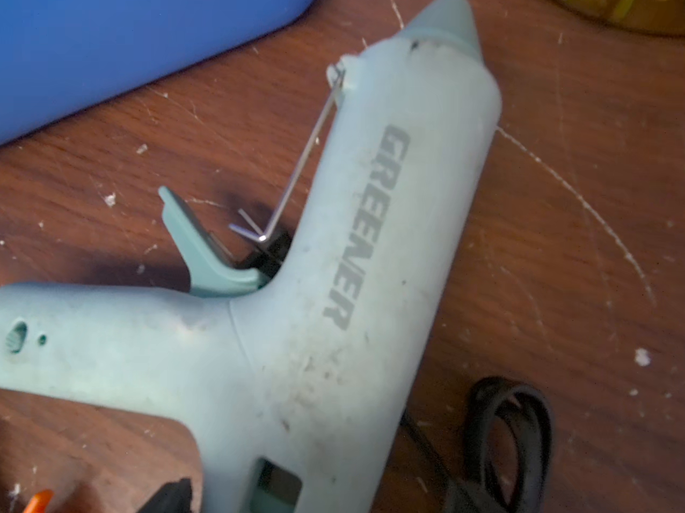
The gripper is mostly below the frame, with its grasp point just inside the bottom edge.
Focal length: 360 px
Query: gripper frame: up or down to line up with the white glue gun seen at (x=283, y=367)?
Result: up
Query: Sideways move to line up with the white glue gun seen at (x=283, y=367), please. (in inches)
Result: 0.4 in left
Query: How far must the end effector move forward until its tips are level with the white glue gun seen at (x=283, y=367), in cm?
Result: 0.5 cm
